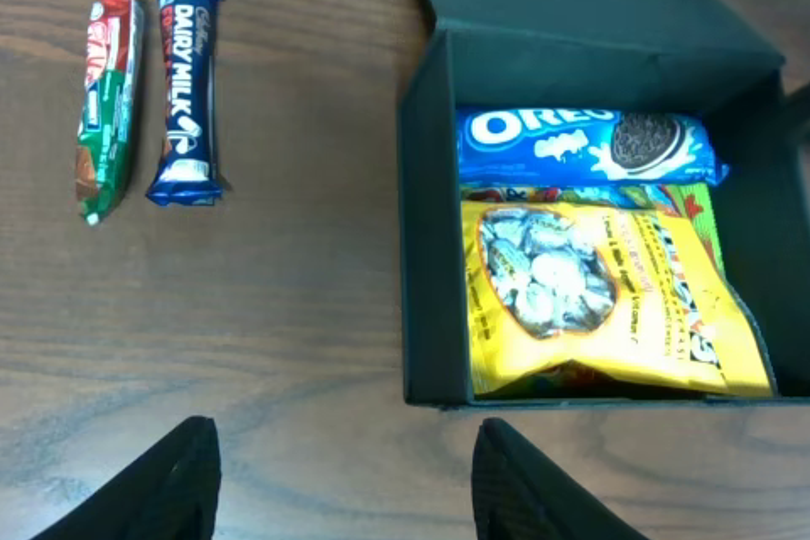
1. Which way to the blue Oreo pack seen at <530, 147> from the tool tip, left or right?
right
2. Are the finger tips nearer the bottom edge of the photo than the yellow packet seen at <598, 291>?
yep
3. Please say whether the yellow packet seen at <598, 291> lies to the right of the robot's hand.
yep
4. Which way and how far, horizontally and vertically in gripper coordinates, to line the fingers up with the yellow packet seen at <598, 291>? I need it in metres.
right by 0.127m and down by 0.063m
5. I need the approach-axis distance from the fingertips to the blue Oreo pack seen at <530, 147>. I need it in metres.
0.229m
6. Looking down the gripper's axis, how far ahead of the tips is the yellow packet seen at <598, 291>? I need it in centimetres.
16.3cm
